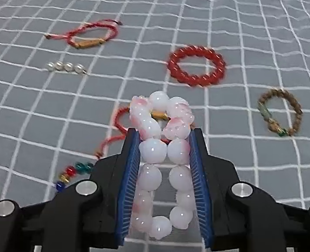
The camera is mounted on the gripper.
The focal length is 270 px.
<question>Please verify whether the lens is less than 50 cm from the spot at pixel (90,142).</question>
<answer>yes</answer>
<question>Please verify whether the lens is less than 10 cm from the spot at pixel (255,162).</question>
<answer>no</answer>
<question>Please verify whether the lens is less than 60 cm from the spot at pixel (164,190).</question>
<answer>yes</answer>
